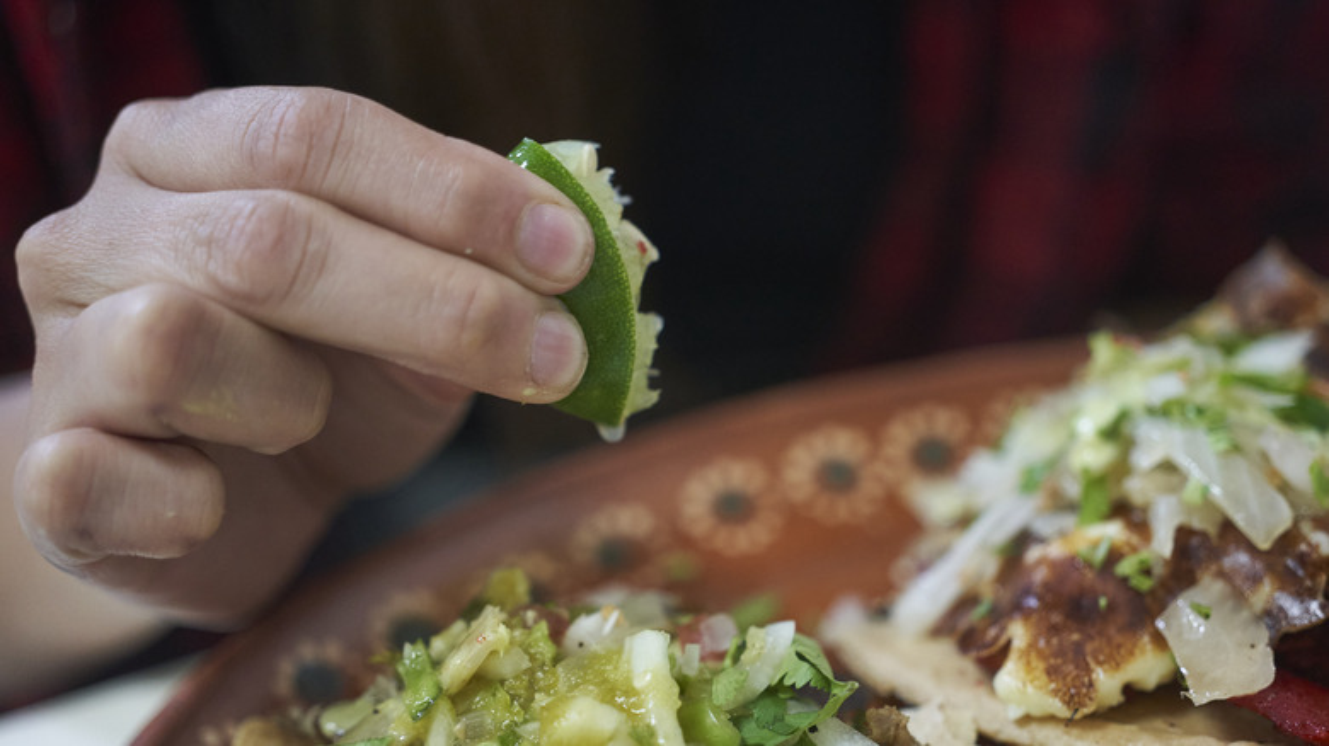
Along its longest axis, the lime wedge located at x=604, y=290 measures 0.046 m.
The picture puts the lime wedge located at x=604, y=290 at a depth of 0.208 m.
